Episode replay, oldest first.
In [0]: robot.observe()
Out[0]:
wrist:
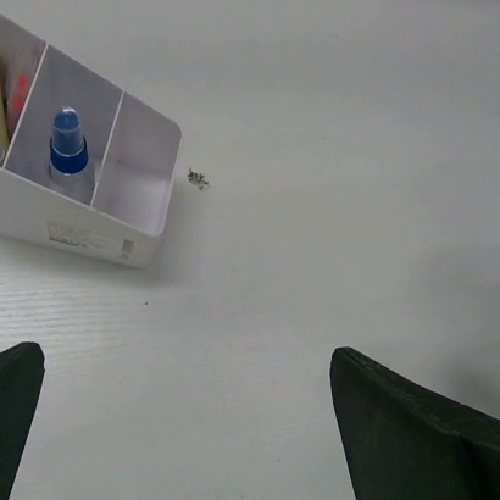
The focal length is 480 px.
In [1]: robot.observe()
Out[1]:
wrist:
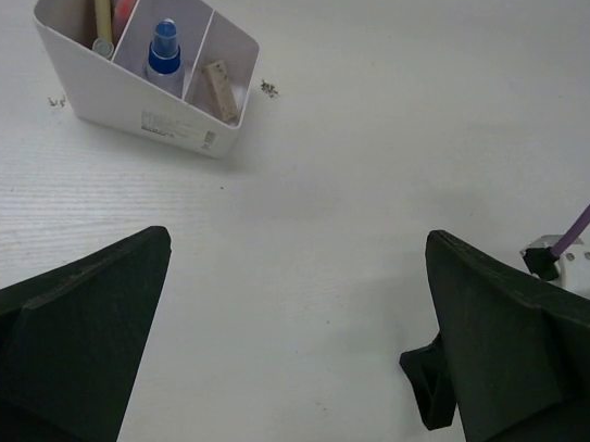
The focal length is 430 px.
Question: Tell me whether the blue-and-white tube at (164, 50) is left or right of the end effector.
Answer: left

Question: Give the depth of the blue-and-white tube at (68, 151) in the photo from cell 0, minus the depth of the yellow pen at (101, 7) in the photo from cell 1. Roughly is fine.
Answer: -4 centimeters

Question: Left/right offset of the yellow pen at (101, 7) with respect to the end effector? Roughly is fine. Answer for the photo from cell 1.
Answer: 16 centimeters to the left

